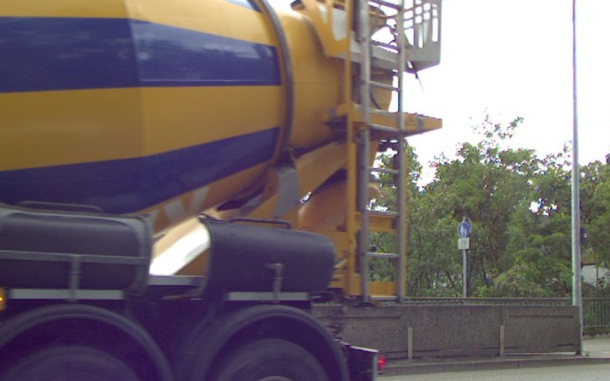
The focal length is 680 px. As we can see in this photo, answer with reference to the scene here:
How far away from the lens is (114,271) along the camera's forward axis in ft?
13.1

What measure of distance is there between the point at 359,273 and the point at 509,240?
2105 cm

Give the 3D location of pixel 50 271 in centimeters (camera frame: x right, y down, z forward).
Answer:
(-146, 44, 374)

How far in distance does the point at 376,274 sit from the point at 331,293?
402 mm

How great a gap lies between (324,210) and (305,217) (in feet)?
1.43

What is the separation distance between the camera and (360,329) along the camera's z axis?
5349 millimetres

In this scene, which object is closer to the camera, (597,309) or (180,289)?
(180,289)

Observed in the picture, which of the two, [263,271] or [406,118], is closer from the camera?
[263,271]

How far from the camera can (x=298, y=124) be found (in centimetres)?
501

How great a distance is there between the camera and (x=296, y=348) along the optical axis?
15.1 feet

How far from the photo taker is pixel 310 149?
5210 millimetres

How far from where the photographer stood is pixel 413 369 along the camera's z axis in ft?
17.9

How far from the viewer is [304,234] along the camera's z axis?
191 inches

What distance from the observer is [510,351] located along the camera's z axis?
1222 cm

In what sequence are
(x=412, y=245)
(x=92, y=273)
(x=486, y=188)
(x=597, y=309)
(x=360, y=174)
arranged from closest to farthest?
(x=92, y=273)
(x=412, y=245)
(x=360, y=174)
(x=597, y=309)
(x=486, y=188)

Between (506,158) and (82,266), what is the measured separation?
2888cm

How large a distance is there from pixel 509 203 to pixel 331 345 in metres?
23.4

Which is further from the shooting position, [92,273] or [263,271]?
[263,271]

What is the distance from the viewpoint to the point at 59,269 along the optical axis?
3.78 metres

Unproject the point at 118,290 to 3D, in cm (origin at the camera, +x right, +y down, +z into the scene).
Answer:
(-110, 56, 391)

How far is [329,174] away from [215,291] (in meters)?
1.77

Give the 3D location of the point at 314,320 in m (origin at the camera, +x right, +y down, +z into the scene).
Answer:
(0.06, 0.87, 4.70)

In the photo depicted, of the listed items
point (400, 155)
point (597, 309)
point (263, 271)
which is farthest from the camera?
point (597, 309)
